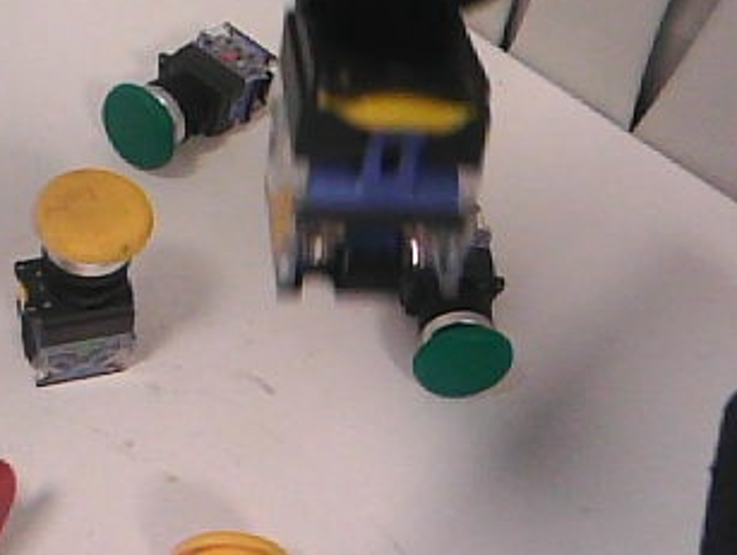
Who's closer to the camera, the point at x=51, y=332 or the point at x=322, y=46? -> the point at x=322, y=46
What's the distance to the point at x=116, y=409 from the camera position (millimetres)? -> 428 millimetres
Distance between the point at x=337, y=94 and the point at x=440, y=61 please
(Unit: millimetres) -> 17 millimetres
If I'm looking through this camera, how far away is the point at x=440, y=61 (millimetres)? -> 182 millimetres
Say which is more distant from the camera: the point at x=728, y=332 or the point at x=339, y=431. -> the point at x=728, y=332
What's the spatial distance between the point at x=51, y=332 and the point at x=322, y=46 (millimetres)? -> 251 millimetres
What's the distance from my viewpoint to the point at x=337, y=94 (millimetres)? -> 178 millimetres
I need the actual distance from the point at x=116, y=409 to the point at x=339, y=431, not the on-screen one. (Unit: millimetres) -> 82 millimetres
